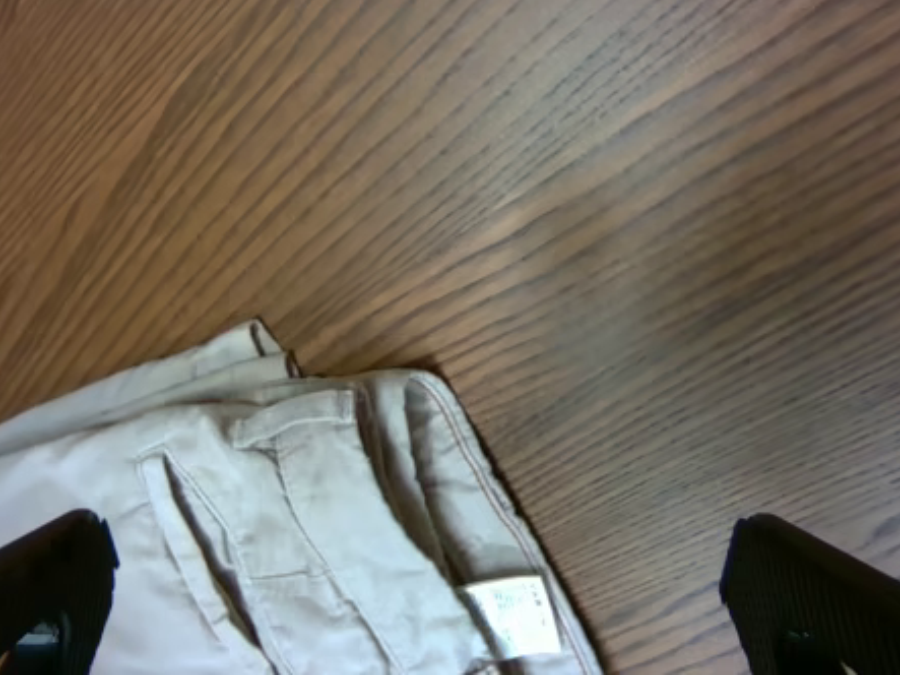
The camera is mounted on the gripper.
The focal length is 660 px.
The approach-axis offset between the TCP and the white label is 13 centimetres.
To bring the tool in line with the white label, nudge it right.
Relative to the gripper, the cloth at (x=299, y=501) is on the left.
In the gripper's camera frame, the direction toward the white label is down.
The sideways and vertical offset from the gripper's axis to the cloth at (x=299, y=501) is 5 centimetres left and 11 centimetres down.
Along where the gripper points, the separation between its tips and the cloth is 13 centimetres.
